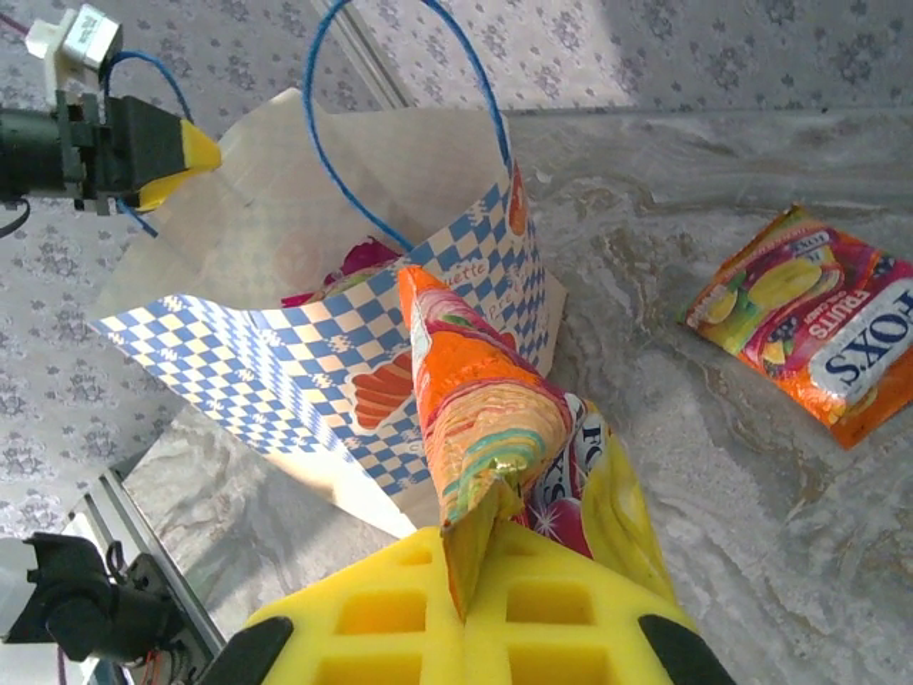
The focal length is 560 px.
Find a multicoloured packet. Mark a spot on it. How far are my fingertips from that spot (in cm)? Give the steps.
Where the fingertips would meet: at (464, 554), depth ≈ 9.3 cm
Multicoloured packet: at (809, 306), depth ≈ 38.7 cm
Forward = object depth - fingertip depth = 38.7 - 9.3 = 29.4 cm
Right of the fingertips ≈ 24.5 cm
Down from the fingertips ≈ -6.1 cm
Straight-line distance = sqrt(forward^2 + right^2 + down^2) = sqrt(29.4^2 + 24.5^2 + (-6.1)^2) = 38.8 cm
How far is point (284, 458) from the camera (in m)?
0.47
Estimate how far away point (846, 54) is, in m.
0.50
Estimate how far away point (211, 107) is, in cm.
76.4
